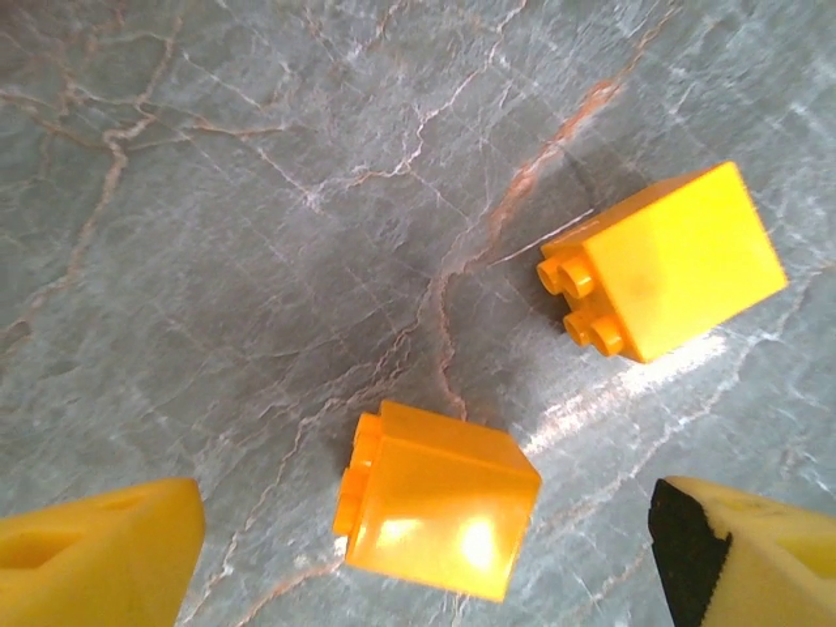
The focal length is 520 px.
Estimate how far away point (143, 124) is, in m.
0.13
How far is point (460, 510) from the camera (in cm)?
11.6
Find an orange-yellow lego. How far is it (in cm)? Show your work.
Position in the image: (436, 490)
Edge pixels: (343, 476), (526, 525)
Span in pixels = √((526 - 343)² + (525 - 476)²) = 189 px
Real span ≈ 4.5 cm
Distance = focal length × real span / span in pixels = 520 × 4.5 / 189 = 12.4 cm
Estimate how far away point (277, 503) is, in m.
0.15
